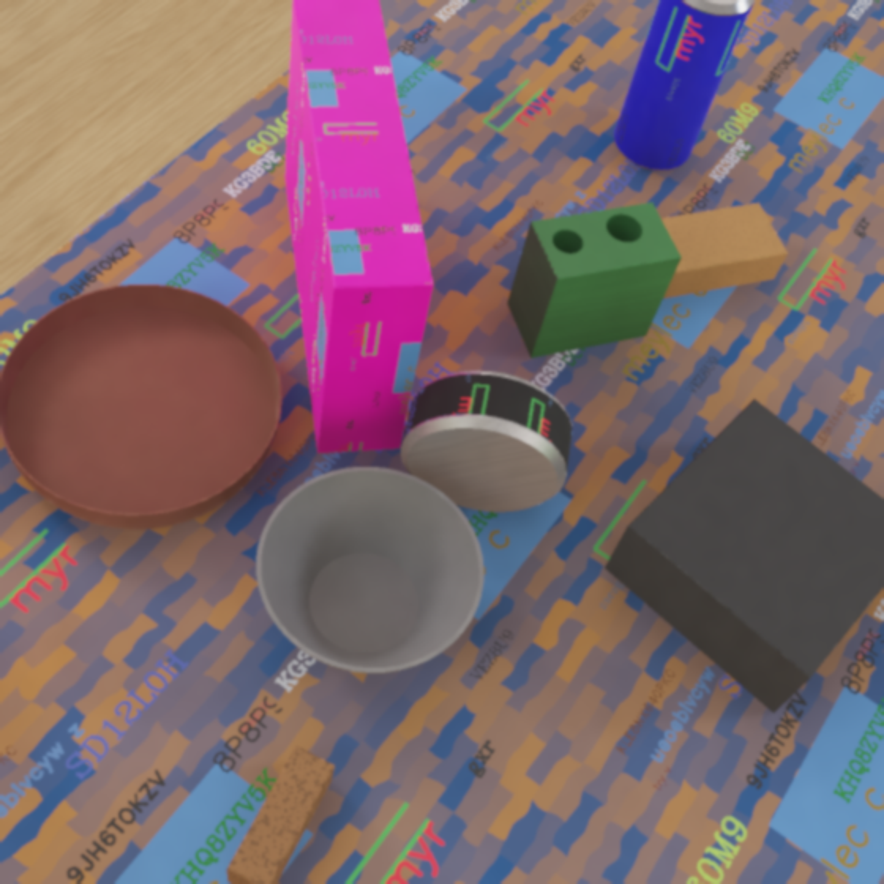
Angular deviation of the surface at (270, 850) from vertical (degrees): 90°
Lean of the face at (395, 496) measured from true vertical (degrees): 27°
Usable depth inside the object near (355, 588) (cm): 4.2 cm
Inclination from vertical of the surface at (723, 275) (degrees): 0°
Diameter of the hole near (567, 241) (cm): 1.7 cm
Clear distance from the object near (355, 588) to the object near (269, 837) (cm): 3.8 cm
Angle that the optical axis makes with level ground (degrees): 57°
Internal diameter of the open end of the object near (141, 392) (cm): 14.4 cm
